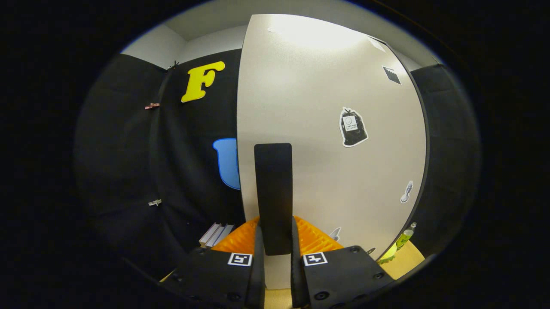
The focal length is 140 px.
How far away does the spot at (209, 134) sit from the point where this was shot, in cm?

62.9

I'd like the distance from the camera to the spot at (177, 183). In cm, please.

64.3

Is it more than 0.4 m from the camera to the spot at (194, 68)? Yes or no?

yes

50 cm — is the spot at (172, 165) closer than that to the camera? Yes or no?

no

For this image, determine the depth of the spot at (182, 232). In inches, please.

25.7

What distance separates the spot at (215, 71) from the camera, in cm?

57.5

